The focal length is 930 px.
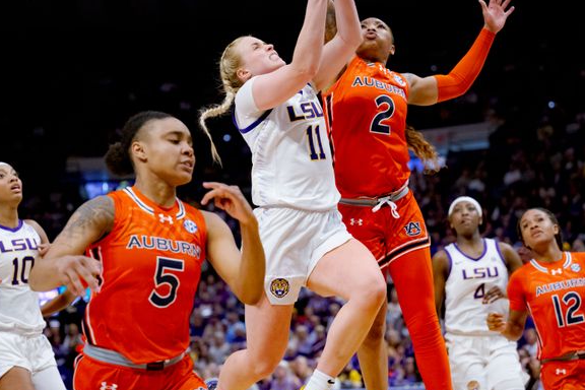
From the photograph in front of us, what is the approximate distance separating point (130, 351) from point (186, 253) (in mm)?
507

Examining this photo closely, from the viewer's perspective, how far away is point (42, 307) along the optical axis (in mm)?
6334

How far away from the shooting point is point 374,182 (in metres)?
5.65

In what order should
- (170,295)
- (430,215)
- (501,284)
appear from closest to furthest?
(170,295)
(501,284)
(430,215)

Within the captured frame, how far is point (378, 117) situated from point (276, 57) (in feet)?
2.52

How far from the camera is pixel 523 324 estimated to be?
7.76 meters

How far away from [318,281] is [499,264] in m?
4.11

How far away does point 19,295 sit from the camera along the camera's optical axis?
6.41 meters

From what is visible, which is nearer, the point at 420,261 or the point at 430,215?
the point at 420,261

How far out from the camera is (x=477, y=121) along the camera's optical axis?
809 inches

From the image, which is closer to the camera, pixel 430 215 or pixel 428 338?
pixel 428 338

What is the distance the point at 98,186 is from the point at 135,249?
19259 mm

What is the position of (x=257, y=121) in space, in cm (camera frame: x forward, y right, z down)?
(516, -19, -41)

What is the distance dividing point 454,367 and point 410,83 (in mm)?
3343

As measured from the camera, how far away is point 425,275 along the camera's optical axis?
218 inches

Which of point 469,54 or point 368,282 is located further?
point 469,54

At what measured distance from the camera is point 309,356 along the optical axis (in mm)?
14439

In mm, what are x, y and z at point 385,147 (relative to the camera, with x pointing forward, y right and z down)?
(5688, 567, -288)

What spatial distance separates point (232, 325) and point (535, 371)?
6696mm

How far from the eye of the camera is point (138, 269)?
416cm

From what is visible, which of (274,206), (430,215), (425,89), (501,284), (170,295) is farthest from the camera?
(430,215)

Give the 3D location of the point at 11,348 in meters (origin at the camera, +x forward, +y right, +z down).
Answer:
(6.06, -1.82, 1.00)

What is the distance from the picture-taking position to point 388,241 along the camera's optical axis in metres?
5.64
